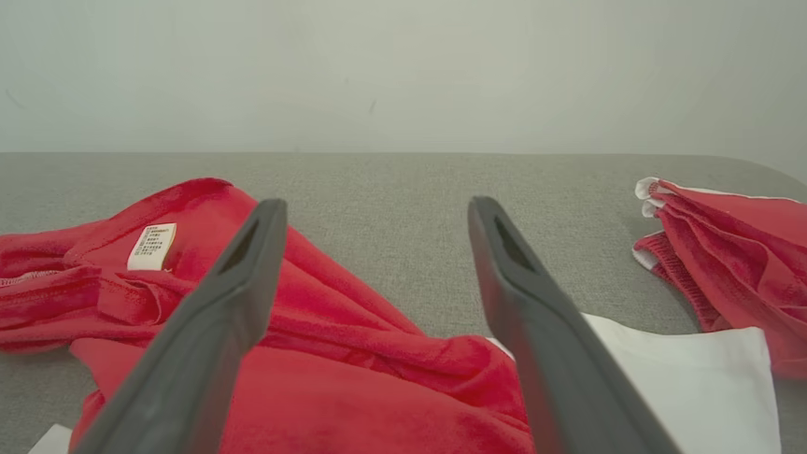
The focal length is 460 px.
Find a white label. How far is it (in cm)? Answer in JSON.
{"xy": [150, 250], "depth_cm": 27.6}
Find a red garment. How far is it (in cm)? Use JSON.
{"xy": [378, 414], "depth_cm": 16.8}
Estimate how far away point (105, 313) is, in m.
0.248
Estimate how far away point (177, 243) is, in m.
0.287
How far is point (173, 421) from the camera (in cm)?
6.0
